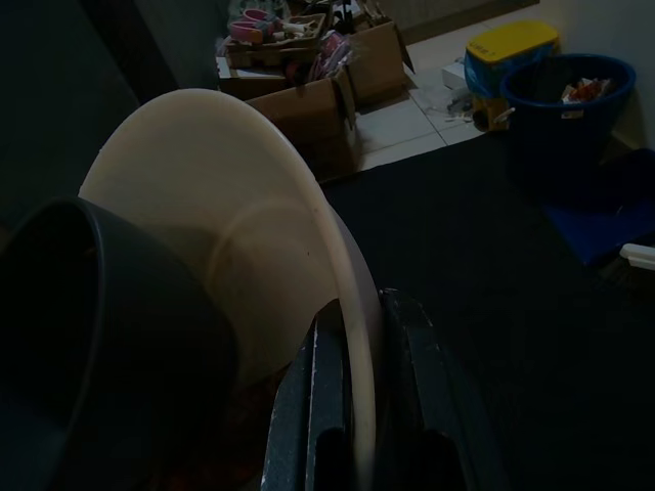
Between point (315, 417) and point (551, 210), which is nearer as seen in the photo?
point (315, 417)

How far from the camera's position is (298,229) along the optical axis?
0.134m

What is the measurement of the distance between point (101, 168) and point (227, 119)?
0.064m

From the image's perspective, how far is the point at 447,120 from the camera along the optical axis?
1445mm

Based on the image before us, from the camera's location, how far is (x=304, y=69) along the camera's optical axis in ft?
4.139

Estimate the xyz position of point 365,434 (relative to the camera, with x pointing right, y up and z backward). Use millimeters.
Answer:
(6, -31, -68)

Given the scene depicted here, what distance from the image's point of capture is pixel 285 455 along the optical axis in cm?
6.2

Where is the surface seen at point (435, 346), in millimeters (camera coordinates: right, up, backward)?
(20, -19, -77)

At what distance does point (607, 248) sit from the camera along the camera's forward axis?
2.905ft

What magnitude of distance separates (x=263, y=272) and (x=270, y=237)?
1.3 cm

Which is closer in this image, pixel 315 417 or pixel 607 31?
pixel 315 417

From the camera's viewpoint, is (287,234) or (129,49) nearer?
(287,234)

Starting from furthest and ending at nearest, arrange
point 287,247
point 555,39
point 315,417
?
point 555,39 > point 287,247 > point 315,417

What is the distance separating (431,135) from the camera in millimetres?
1409

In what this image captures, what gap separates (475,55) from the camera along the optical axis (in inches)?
47.76

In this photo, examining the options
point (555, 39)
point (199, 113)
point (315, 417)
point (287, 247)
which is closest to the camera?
point (315, 417)

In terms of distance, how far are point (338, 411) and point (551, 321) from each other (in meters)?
0.891

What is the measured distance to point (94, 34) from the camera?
87.7 centimetres

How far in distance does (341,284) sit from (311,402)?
0.79 inches

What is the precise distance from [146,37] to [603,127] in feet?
3.465

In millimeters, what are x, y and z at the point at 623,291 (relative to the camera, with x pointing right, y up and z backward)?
(591, -96, -829)

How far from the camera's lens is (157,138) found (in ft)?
0.426

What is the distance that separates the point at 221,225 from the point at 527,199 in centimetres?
107.3
